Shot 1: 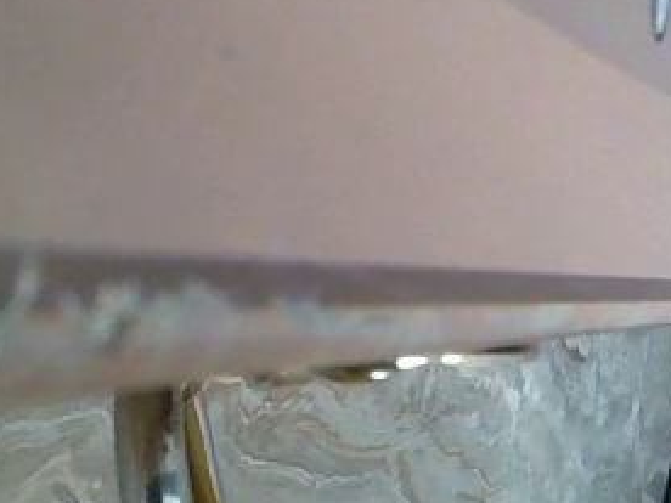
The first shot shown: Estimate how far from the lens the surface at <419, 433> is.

24.0 centimetres

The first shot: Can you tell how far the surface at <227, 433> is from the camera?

17.2 centimetres

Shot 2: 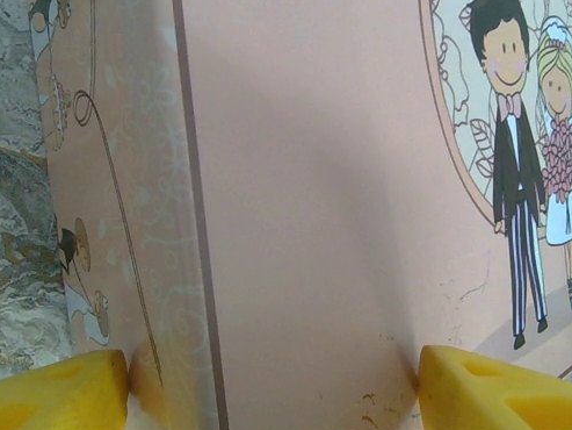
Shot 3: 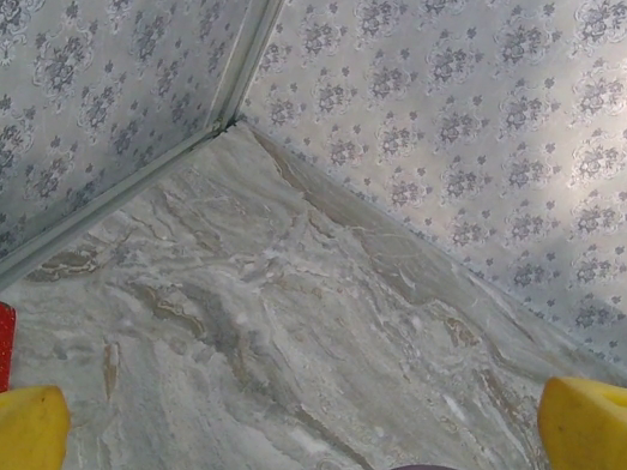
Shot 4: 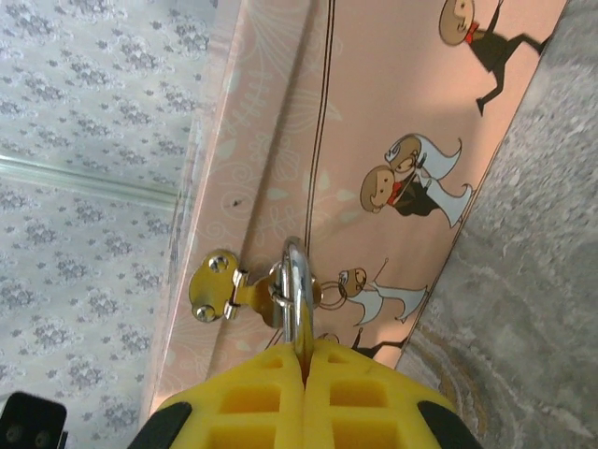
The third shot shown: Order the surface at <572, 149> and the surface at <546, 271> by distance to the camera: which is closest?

the surface at <572, 149>

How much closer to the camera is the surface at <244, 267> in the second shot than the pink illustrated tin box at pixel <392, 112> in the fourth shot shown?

2.6 centimetres

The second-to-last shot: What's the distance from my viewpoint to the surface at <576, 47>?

57.0 centimetres

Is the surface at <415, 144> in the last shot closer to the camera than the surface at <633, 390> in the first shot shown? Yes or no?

yes

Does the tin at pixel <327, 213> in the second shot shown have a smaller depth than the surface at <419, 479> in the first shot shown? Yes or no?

yes

